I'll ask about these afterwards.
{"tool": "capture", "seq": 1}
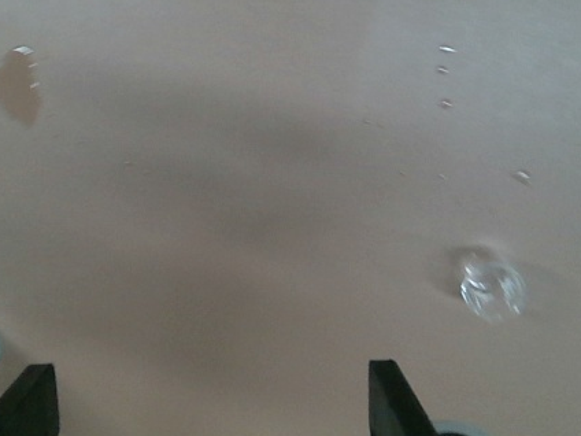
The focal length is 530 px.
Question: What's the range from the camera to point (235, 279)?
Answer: Its depth is about 579 mm.

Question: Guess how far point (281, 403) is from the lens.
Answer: 603 mm.

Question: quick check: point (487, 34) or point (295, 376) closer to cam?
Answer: That would be point (487, 34).

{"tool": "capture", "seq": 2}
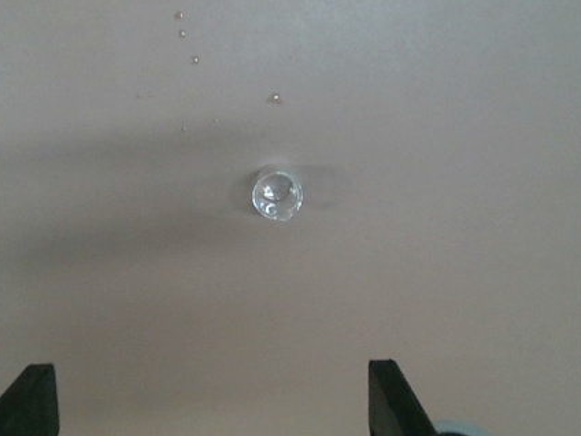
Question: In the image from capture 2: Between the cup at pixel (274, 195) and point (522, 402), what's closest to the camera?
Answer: Looks like the cup at pixel (274, 195).

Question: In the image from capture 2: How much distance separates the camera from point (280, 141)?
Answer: Looks like 583 mm.

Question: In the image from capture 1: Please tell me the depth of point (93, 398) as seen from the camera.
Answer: Around 658 mm.

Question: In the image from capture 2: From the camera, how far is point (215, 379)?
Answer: About 661 mm.

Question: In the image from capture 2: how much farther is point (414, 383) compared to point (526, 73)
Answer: 100 mm, approximately.

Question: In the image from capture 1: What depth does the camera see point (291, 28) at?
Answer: Roughly 503 mm from the viewpoint.

